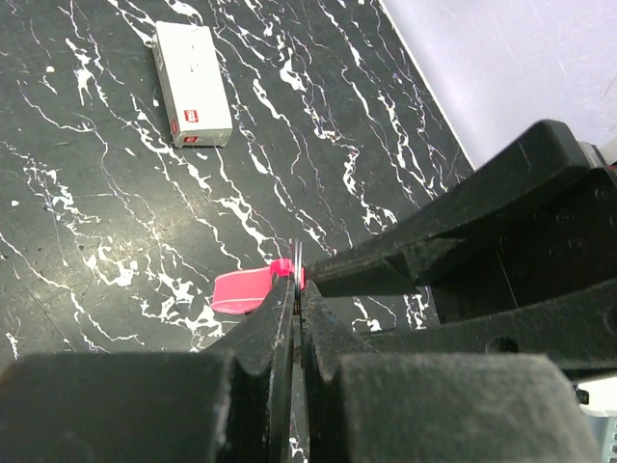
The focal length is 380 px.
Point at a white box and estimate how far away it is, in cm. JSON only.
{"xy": [183, 47], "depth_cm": 36.4}
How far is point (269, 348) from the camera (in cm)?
7.7
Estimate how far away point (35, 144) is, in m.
0.317
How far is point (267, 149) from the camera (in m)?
0.432
